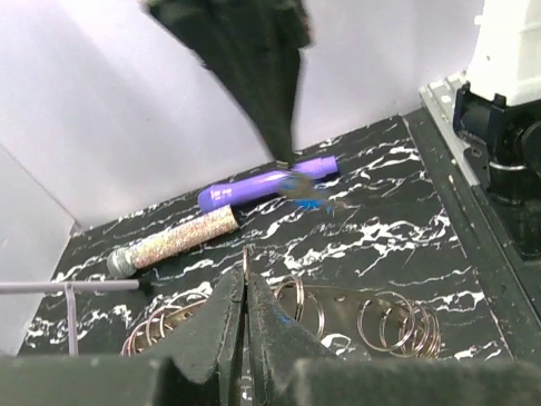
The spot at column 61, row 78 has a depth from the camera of 716 millimeters.
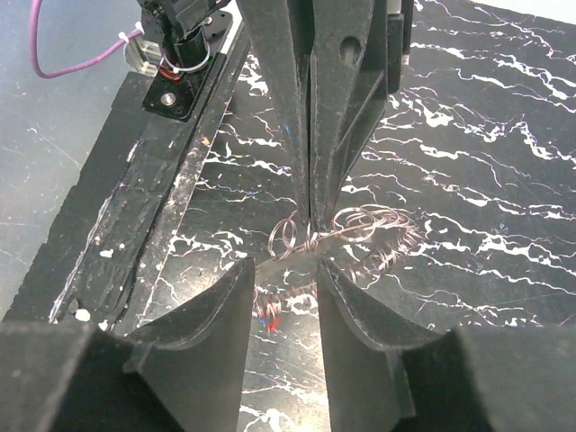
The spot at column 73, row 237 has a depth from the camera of 438 millimeters.
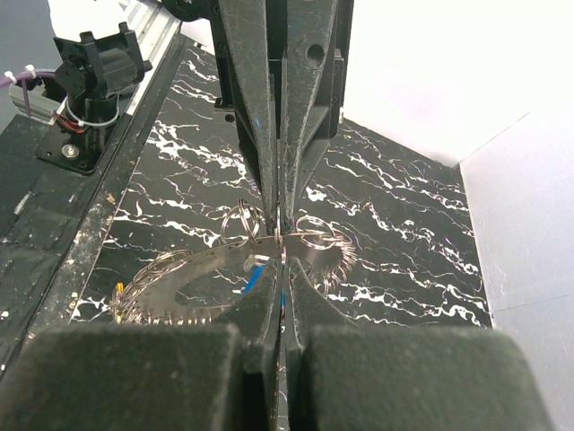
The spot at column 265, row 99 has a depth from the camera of 159 millimeters.
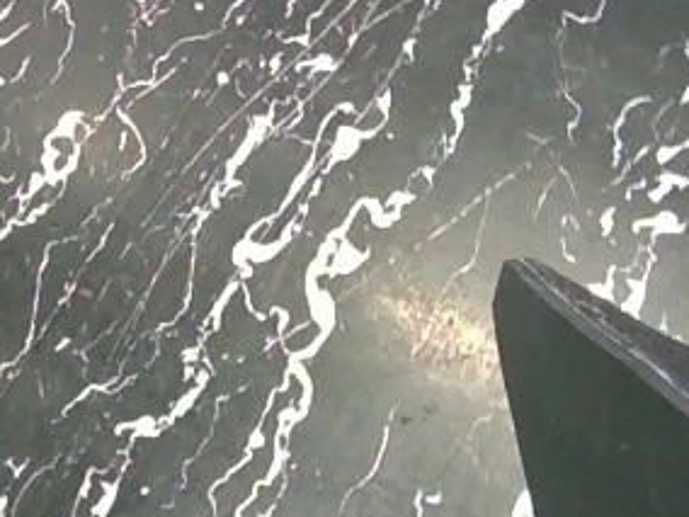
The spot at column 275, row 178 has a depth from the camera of 496 millimeters.
